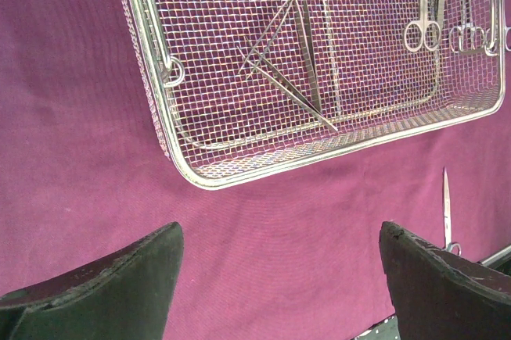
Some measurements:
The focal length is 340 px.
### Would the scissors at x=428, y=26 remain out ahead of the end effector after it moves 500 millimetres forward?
No.

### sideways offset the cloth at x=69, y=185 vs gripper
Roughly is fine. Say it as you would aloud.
Left: one hundred forty-three millimetres.

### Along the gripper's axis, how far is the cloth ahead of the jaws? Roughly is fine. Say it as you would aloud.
Sixty-four millimetres.

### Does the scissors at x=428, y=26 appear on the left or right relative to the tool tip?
Right.

